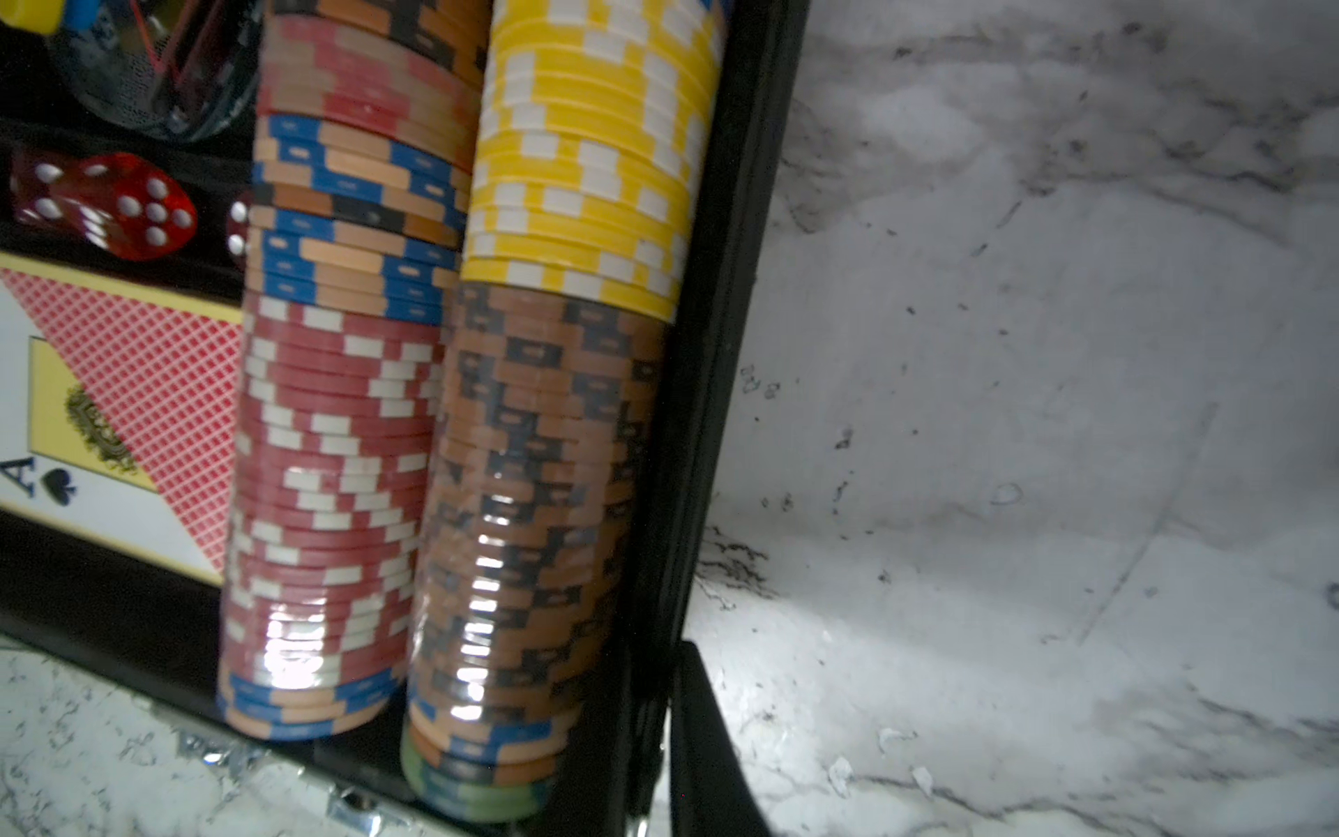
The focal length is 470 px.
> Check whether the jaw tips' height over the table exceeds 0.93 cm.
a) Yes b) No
a
